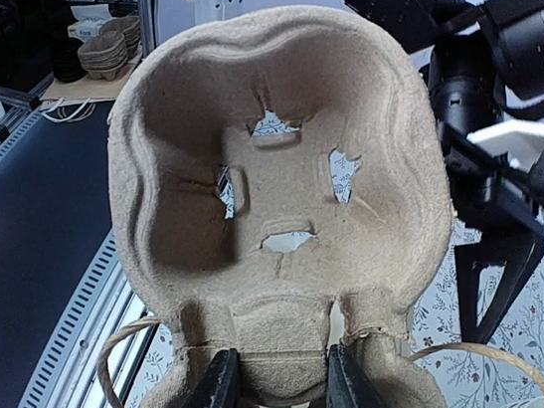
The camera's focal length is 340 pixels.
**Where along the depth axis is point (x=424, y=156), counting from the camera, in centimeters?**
8.8

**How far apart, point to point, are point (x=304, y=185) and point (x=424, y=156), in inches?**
2.0

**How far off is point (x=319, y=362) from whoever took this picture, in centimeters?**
9.1

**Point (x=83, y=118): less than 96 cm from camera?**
yes

